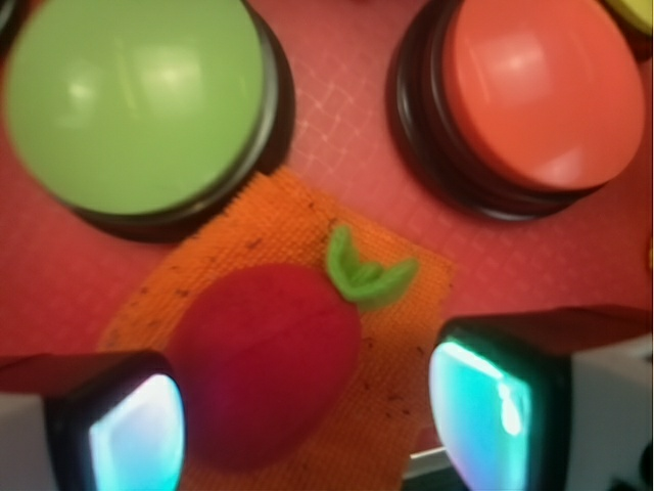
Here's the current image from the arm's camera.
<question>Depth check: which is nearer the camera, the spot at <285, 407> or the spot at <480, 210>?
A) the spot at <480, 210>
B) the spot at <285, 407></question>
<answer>B</answer>
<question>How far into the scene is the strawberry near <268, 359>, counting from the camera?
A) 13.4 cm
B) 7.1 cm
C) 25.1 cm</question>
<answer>B</answer>
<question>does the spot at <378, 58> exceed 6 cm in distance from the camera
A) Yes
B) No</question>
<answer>A</answer>
